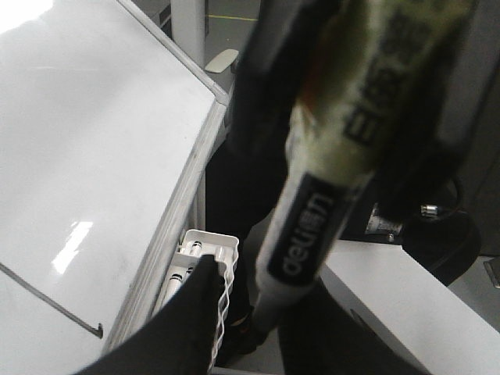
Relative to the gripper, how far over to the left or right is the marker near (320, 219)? Around 0.013 m to the right.
